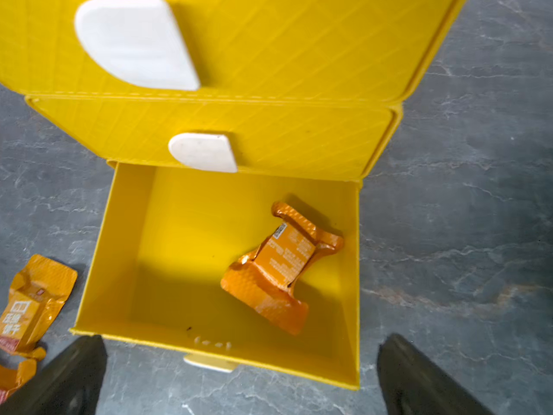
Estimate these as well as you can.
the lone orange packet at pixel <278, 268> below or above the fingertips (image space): Above
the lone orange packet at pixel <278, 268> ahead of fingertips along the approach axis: 4.4 in
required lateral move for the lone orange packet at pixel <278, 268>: Right
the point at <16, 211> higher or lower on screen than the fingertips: Higher
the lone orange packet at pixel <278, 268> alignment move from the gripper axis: Right: 1.1 in, down: 2.6 in
